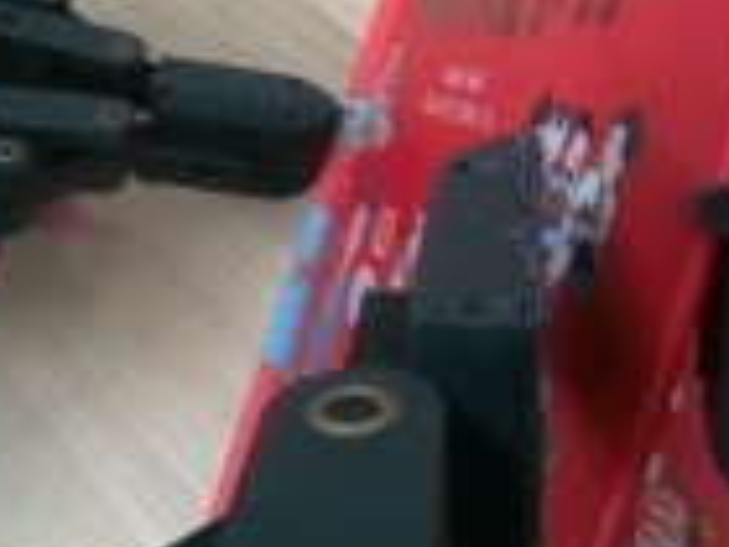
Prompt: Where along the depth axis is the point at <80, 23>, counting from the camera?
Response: 10 inches

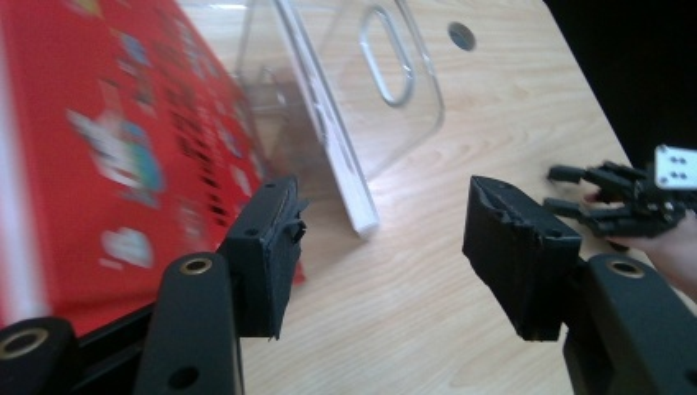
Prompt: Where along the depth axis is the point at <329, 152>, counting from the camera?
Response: 9 inches

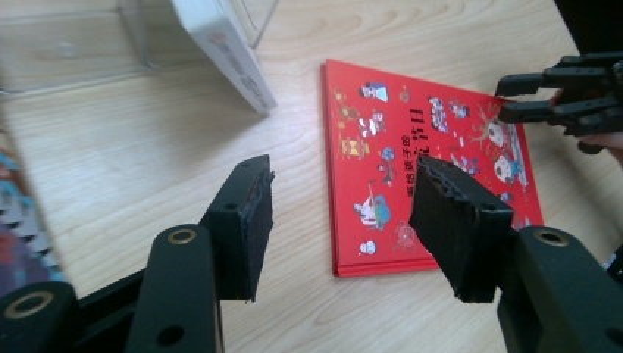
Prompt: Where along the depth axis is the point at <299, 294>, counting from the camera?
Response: 9 inches

